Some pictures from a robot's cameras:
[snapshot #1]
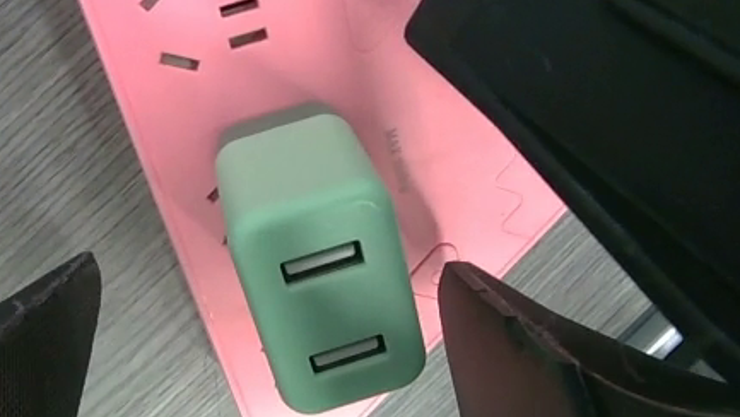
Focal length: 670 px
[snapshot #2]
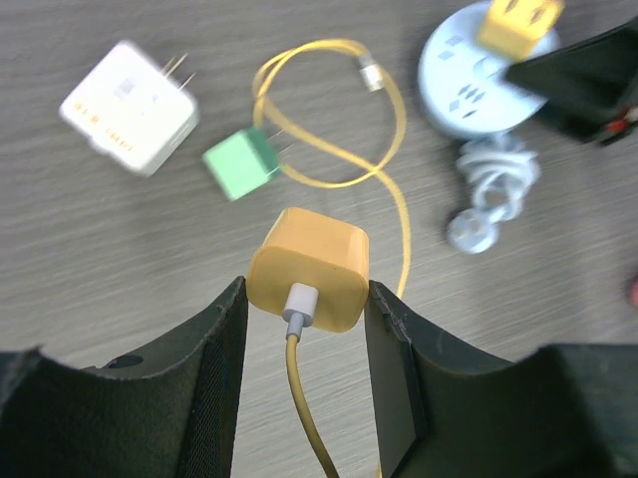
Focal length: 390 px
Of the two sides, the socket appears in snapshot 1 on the left.
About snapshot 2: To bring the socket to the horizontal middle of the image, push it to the left.
